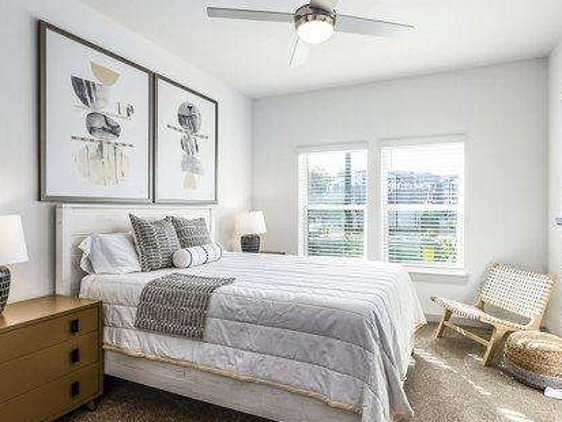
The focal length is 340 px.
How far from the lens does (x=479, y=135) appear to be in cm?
348

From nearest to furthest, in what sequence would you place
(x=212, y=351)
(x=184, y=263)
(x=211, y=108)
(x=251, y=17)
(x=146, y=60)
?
1. (x=212, y=351)
2. (x=251, y=17)
3. (x=184, y=263)
4. (x=146, y=60)
5. (x=211, y=108)

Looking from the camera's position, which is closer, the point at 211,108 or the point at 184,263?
the point at 184,263

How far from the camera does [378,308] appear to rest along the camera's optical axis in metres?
1.63

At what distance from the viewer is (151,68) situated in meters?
3.27

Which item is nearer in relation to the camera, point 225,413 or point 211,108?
point 225,413

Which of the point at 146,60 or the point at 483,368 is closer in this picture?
the point at 483,368

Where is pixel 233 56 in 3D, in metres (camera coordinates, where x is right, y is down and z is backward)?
(-0.46, -1.55, -3.50)

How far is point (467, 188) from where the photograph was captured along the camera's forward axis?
354 centimetres

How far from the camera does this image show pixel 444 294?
3611 mm

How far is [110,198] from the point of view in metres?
2.89

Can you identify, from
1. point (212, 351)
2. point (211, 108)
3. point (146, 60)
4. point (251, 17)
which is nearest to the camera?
point (212, 351)

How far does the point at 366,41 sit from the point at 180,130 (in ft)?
6.59

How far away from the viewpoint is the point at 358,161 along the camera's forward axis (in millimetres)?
4168

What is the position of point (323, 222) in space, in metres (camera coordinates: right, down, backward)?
(0.57, 0.16, -4.42)

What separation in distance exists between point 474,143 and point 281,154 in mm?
2343

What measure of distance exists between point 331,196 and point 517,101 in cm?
225

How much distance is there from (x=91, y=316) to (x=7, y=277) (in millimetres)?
488

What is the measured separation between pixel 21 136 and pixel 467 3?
128 inches

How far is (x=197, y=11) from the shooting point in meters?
2.73

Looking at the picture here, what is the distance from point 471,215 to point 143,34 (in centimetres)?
366

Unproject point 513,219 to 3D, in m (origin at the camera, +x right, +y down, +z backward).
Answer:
(2.42, 0.09, -3.34)

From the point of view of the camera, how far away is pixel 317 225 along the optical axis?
14.6 ft
